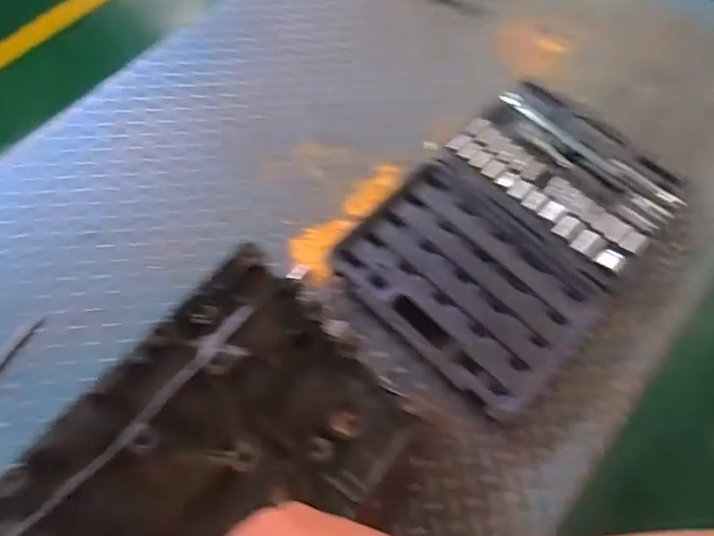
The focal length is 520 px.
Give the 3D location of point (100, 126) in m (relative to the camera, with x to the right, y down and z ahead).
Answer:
(-0.475, -0.261, 0.954)

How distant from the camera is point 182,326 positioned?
1.631ft

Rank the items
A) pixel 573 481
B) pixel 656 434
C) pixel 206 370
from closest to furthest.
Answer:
pixel 206 370
pixel 573 481
pixel 656 434

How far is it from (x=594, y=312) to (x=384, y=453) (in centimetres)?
44.4

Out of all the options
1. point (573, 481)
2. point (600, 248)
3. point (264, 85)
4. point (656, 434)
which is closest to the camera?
point (573, 481)

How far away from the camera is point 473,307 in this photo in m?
0.794

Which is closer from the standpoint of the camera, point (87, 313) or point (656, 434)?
point (87, 313)

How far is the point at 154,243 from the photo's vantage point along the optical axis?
89.8 cm

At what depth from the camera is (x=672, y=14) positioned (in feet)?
3.045

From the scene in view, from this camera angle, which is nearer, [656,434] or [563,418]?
[563,418]

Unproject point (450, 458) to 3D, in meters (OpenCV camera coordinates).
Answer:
(0.133, 0.274, 0.741)

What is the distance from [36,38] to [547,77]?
2180 millimetres

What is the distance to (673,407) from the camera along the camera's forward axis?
1647mm

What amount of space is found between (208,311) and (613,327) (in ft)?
2.042

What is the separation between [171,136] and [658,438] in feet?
5.506

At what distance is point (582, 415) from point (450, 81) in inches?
31.21

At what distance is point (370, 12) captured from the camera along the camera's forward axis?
1.129 meters

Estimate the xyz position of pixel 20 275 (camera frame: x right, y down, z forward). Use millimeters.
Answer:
(-591, 13, 908)

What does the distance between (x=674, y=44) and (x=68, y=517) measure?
114.4cm

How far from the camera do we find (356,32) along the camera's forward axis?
1.144 meters

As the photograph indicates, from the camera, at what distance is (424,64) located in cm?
119.2

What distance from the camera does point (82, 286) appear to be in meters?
0.854
